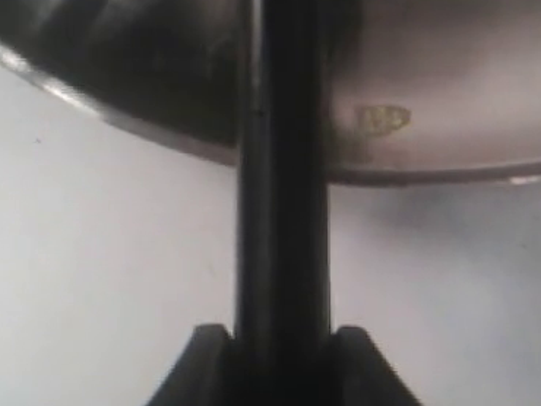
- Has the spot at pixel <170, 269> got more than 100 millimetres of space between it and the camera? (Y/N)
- Y
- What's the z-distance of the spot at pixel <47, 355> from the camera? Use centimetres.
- 16.5 centimetres
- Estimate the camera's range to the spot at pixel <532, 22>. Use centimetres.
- 12.5 centimetres
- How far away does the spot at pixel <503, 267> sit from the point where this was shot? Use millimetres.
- 138 millimetres
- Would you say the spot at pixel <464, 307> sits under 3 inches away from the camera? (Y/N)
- N
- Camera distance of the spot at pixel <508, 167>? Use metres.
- 0.129 metres
